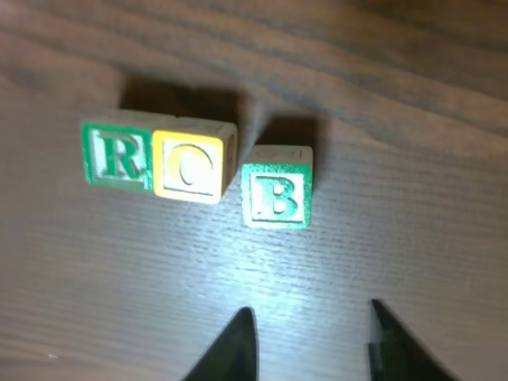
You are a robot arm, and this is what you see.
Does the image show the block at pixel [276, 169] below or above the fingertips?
Above.
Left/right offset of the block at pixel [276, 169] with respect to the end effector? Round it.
Left: 1 cm.
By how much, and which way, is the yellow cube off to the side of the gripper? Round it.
Left: 5 cm.
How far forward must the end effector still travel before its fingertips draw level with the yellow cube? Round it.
Approximately 7 cm.
